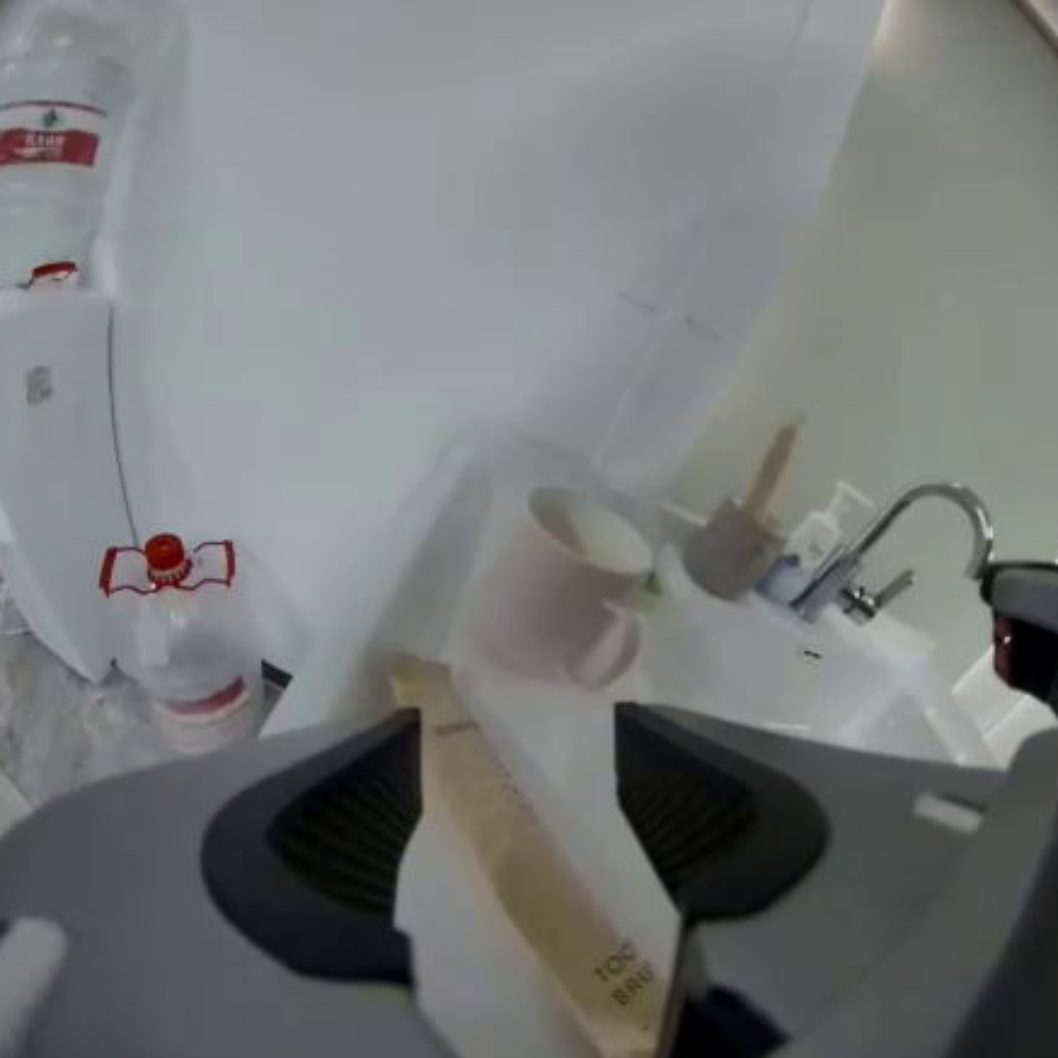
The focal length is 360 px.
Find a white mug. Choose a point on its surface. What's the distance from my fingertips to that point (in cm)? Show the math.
Where the fingertips would meet: at (541, 704), depth ~ 11.0 cm
White mug: at (548, 599), depth ~ 18.4 cm
Forward = object depth - fingertip depth = 18.4 - 11.0 = 7.4 cm
Right of the fingertips ~ 0.8 cm
Down from the fingertips ~ -2.1 cm
Distance = sqrt(forward**2 + right**2 + down**2) = sqrt(7.4**2 + 0.8**2 + (-2.1)**2) = 7.7 cm
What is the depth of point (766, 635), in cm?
33.7
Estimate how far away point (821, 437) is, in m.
0.492
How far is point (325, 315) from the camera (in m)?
0.385
